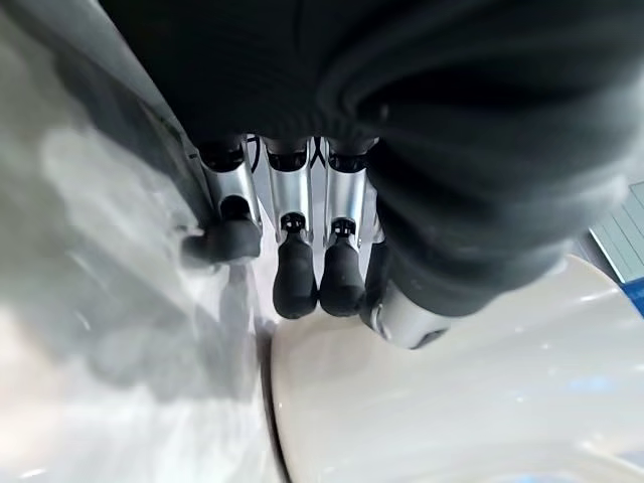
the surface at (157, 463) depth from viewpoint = 9.0 centimetres
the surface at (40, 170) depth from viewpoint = 6.5 centimetres
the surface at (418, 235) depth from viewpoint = 7.4 centimetres
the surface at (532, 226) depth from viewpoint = 6.1 centimetres
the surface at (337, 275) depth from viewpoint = 12.9 centimetres
